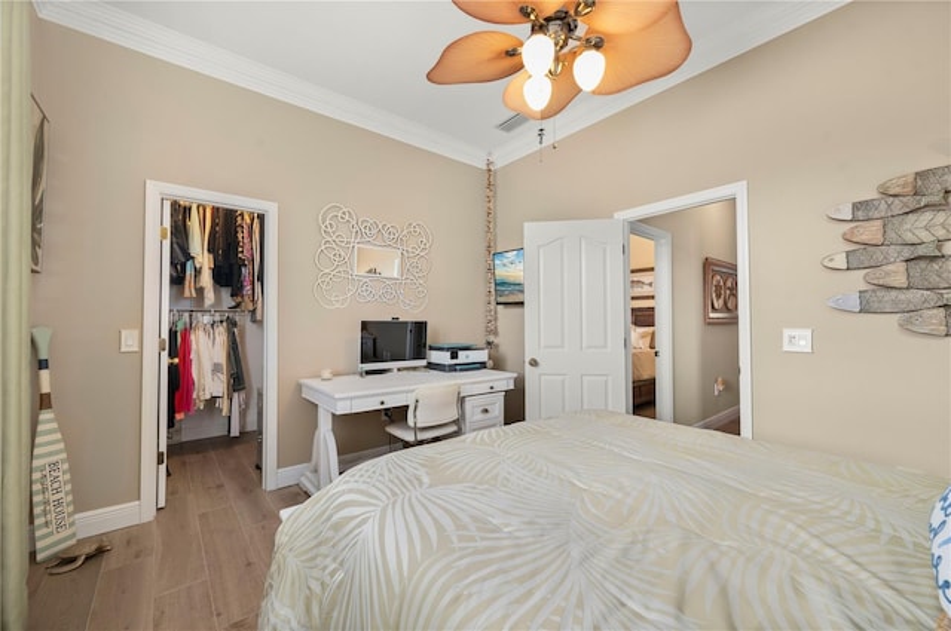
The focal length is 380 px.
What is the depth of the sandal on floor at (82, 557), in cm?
183.9
